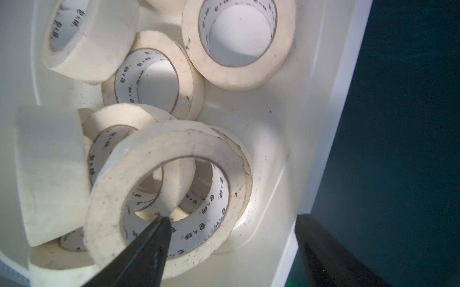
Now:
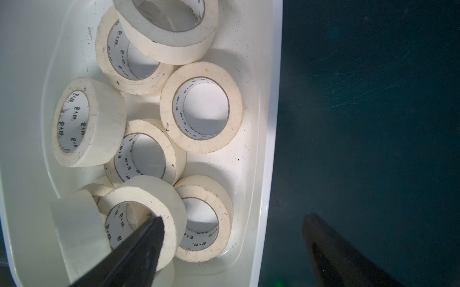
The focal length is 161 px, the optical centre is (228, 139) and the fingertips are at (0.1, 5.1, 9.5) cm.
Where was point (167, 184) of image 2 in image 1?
[176, 118]
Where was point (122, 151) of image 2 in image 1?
[126, 74]
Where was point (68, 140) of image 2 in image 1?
[62, 40]
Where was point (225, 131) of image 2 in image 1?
[264, 58]
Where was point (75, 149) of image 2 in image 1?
[66, 45]
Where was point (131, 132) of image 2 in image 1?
[141, 46]
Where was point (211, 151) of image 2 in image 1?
[241, 83]
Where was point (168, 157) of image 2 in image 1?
[183, 85]
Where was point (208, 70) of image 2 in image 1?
out of view
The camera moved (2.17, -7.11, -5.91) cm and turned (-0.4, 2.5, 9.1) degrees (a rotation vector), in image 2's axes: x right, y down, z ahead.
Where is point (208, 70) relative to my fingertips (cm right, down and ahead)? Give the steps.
In image 1: out of view, so can't triangulate
Estimated depth ≈ 21.6 cm
Right of the camera ≈ -2.7 cm
Down from the camera ≈ -8.6 cm
From the fingertips = (right, down, depth) − fingertips = (-2.7, -8.6, 21.6) − (0.1, 5.1, 9.5) = (-2.8, -13.7, 12.1) cm
Between the fingers? no
